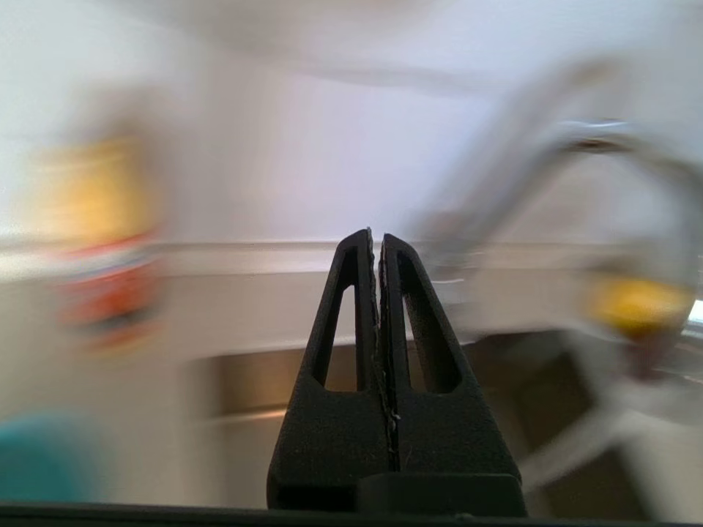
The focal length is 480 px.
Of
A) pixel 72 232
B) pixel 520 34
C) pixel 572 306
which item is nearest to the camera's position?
pixel 72 232

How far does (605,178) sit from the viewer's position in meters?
0.56

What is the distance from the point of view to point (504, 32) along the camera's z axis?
0.33 m

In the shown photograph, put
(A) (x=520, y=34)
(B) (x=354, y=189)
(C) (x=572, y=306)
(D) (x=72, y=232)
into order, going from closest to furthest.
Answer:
(D) (x=72, y=232), (A) (x=520, y=34), (B) (x=354, y=189), (C) (x=572, y=306)

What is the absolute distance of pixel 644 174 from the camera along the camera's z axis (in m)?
0.57

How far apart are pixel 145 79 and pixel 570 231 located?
560 mm

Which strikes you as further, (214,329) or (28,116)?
(214,329)

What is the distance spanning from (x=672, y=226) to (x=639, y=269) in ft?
0.25

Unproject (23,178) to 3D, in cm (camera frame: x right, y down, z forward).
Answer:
(-23.3, -6.0, 32.3)

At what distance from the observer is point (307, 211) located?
1.479 feet

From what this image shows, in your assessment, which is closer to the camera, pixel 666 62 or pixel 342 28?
pixel 342 28

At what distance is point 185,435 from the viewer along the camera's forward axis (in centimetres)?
40.1

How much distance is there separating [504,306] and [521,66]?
343 mm

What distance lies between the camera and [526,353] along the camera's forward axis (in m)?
0.65

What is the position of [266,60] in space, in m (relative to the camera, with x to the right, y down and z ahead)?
(-0.054, -0.128, 0.299)

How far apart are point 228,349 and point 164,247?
11.7 centimetres

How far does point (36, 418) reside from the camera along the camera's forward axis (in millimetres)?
362

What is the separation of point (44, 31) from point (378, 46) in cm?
19.5

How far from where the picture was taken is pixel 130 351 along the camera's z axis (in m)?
0.42

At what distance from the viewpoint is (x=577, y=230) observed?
2.151ft

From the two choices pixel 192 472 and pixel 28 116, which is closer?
pixel 28 116

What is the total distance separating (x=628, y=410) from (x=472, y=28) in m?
0.52

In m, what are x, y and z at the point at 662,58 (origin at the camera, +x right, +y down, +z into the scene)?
(0.252, -0.166, 0.400)
